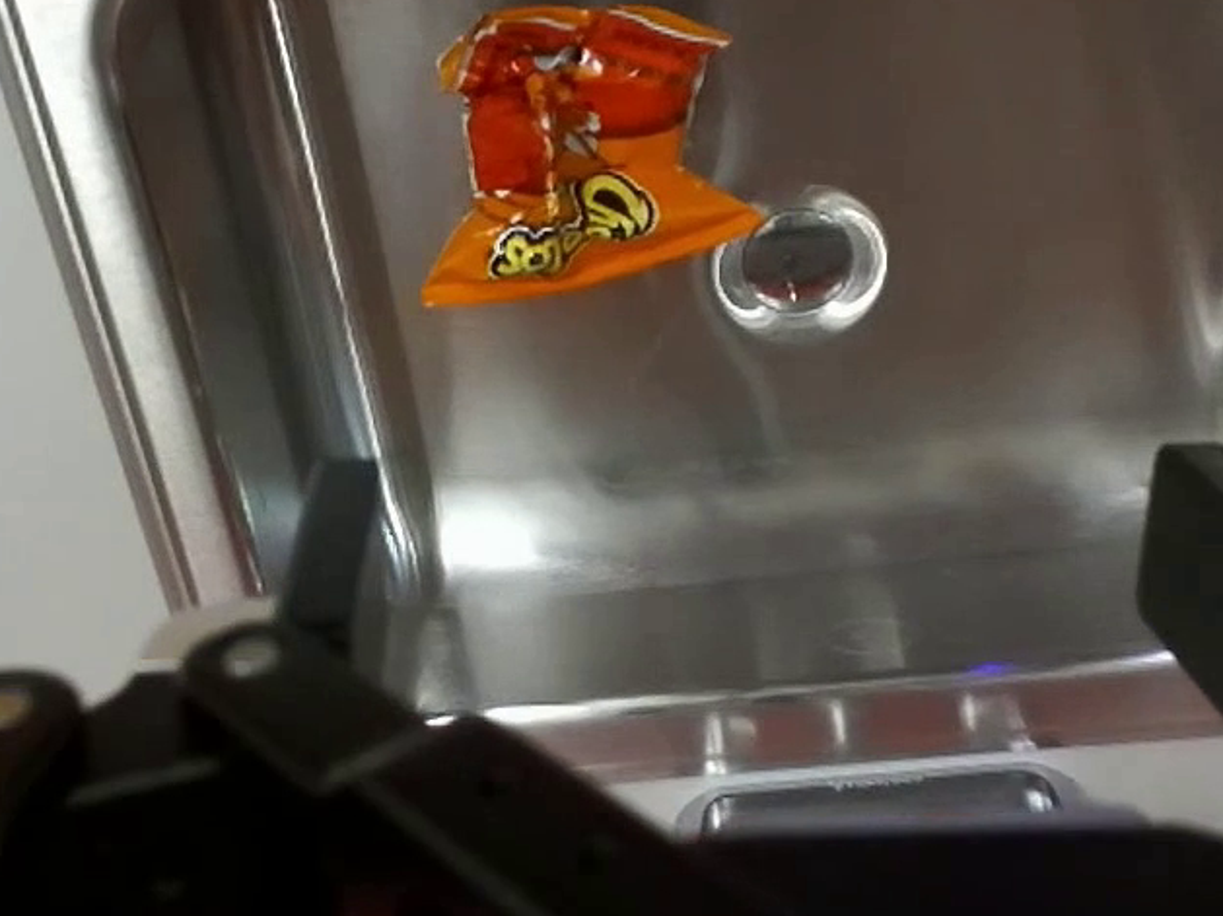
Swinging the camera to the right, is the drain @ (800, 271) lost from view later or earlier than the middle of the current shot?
later
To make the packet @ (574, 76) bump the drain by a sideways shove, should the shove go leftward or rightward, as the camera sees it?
rightward
